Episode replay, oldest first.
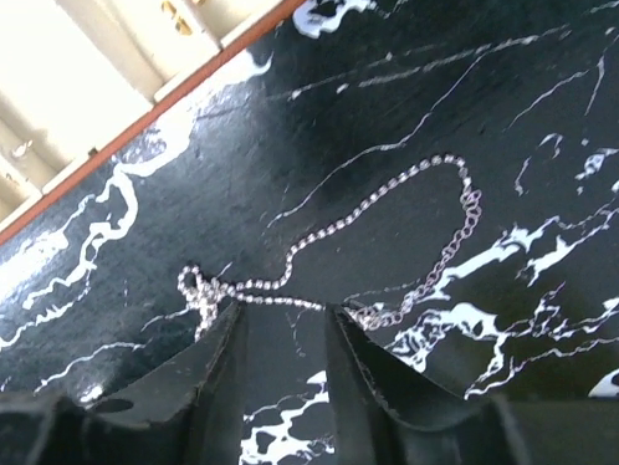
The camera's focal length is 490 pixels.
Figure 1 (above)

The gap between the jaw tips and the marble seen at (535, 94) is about 11 cm.
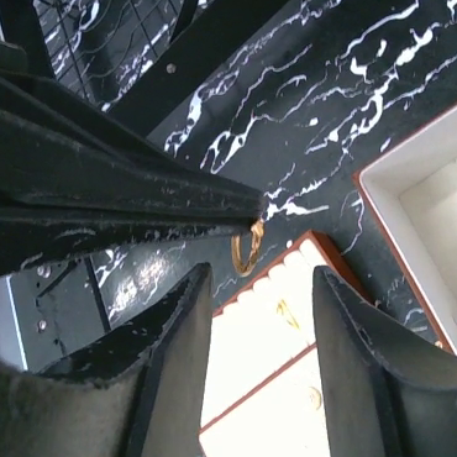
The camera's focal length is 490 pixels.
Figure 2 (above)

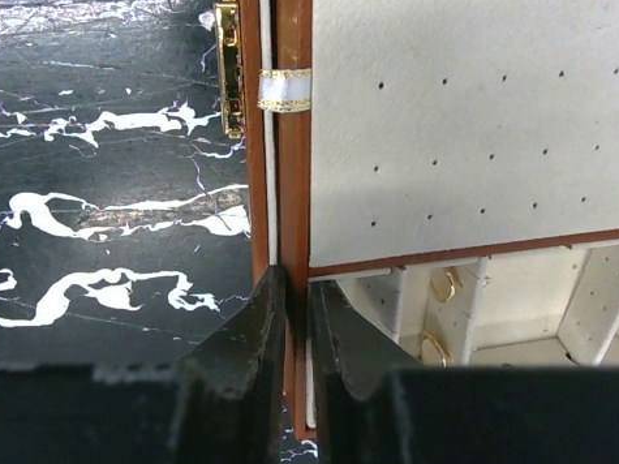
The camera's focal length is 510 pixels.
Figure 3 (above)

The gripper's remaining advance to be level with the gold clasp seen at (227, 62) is 3 cm.
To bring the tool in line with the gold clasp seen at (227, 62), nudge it left.
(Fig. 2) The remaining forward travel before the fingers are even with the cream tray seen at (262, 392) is 3 cm.
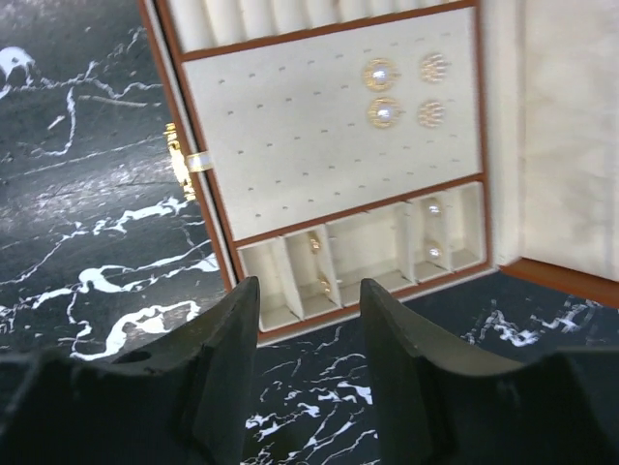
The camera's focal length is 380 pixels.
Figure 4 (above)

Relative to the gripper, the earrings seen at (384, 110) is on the right.
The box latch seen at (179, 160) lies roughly 10 cm from the fingertips.
